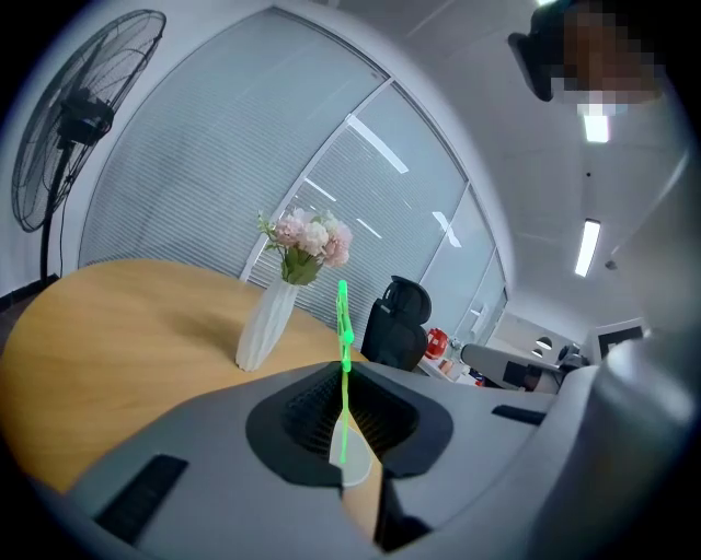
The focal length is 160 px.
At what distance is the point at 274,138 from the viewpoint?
0.62 meters

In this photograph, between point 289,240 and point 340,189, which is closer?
point 289,240

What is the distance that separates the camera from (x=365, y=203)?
36.04 inches

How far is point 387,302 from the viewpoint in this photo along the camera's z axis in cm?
80.6

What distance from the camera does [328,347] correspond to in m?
0.63

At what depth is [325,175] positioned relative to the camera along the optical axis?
780mm

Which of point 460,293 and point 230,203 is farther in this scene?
point 460,293

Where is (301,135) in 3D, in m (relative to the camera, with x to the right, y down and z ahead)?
(-0.240, -0.741, 0.667)

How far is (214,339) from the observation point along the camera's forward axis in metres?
0.30

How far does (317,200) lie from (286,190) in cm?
16.2

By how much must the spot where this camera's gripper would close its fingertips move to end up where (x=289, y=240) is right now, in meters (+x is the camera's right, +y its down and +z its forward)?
(-0.088, -0.107, 0.104)

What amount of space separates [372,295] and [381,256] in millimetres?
274

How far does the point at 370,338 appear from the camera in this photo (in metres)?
0.94

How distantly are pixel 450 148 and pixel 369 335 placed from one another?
165.3 cm

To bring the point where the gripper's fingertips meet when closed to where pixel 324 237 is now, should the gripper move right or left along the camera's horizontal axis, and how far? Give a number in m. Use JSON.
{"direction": "left", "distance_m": 0.041}

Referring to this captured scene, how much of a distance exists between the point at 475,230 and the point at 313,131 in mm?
1795

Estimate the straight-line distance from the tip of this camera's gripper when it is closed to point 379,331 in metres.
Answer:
0.80

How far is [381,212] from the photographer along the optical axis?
97.7 cm

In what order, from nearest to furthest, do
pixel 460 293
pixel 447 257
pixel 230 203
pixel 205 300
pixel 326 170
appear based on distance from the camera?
pixel 205 300 < pixel 230 203 < pixel 326 170 < pixel 447 257 < pixel 460 293

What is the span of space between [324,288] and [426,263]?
2.809ft

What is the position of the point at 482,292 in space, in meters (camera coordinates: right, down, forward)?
(1.874, 0.181, 1.950)

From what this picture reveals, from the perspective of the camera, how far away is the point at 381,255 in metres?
1.06

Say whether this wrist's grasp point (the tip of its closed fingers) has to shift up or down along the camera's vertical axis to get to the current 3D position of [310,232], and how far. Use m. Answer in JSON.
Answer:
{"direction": "up", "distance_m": 0.117}

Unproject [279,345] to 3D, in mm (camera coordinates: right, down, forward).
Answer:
(-208, 198, 459)

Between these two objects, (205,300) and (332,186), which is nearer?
(205,300)

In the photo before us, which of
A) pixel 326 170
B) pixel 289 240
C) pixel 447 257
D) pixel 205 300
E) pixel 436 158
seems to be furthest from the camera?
pixel 447 257

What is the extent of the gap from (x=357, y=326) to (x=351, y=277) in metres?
0.37
